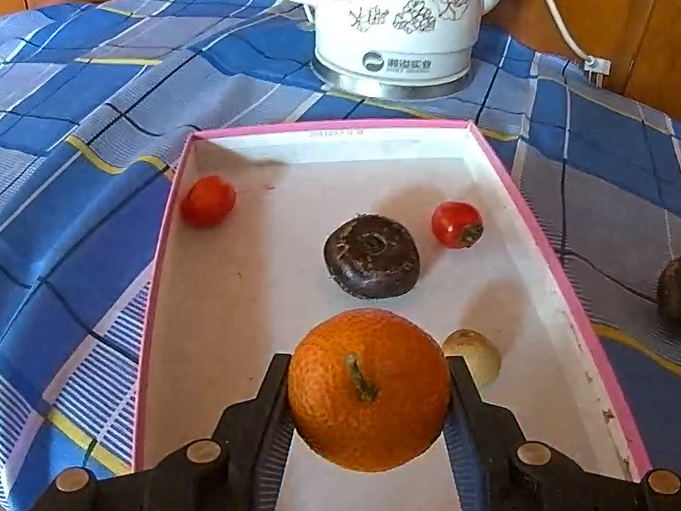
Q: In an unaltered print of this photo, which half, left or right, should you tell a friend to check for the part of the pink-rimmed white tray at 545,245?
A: Right.
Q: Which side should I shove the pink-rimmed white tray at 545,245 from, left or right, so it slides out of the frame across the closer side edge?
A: Left.
